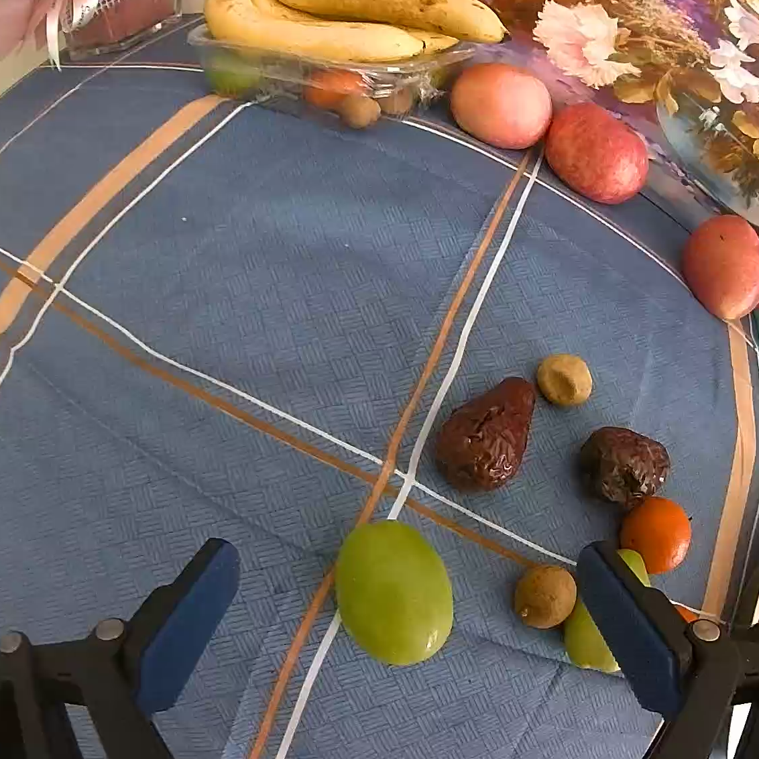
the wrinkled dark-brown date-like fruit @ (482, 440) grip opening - 3 cm
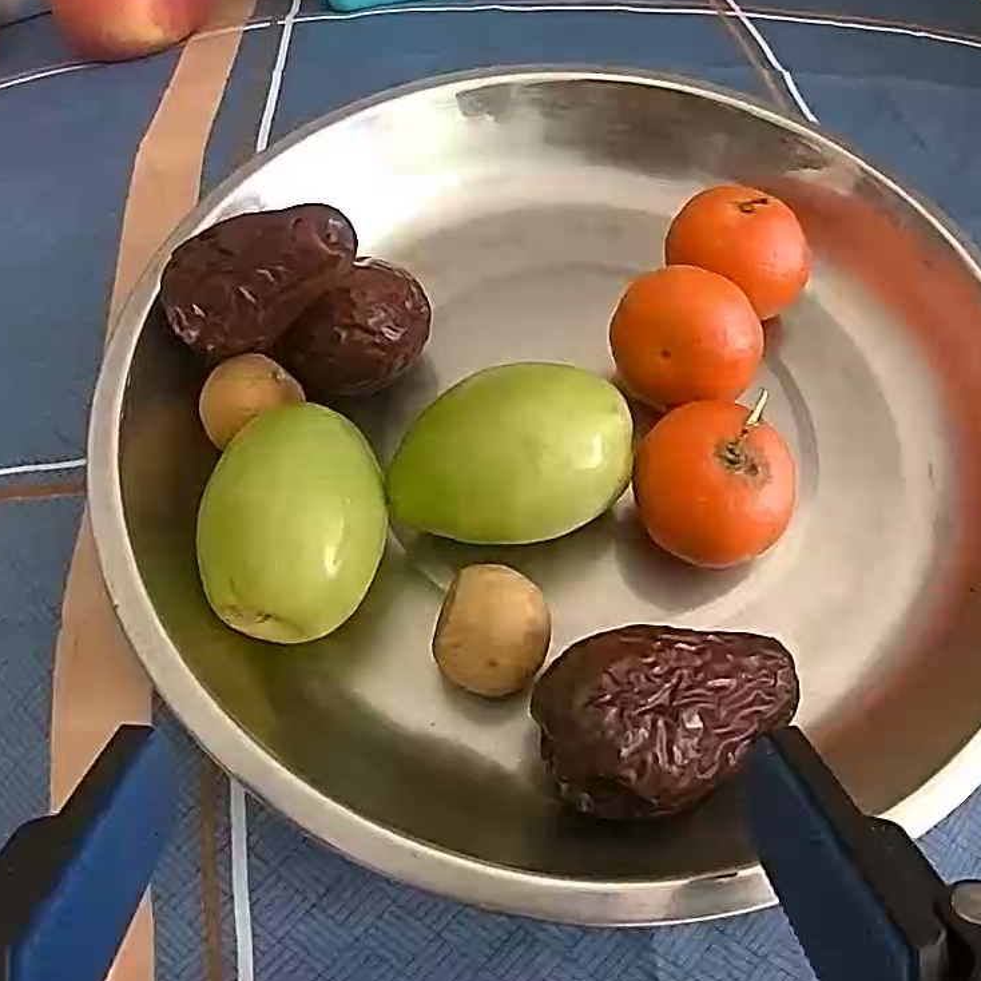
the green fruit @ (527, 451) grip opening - 5 cm
